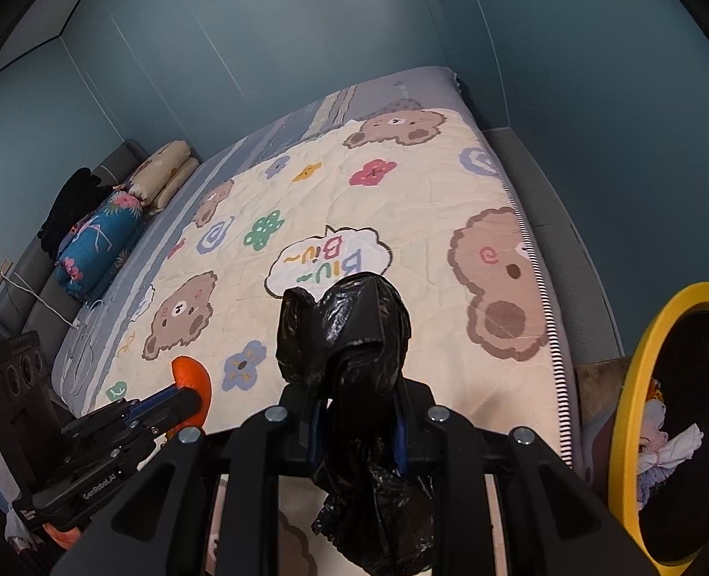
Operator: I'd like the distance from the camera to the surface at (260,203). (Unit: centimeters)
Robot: Somewhere near 59.6 cm.
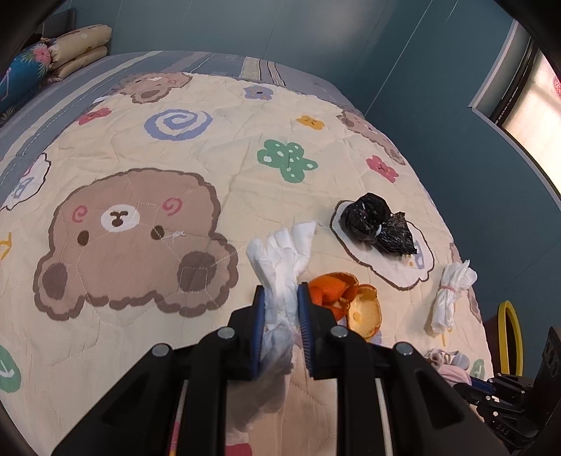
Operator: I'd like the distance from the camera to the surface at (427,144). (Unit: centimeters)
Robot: Somewhere near 83.7 cm.
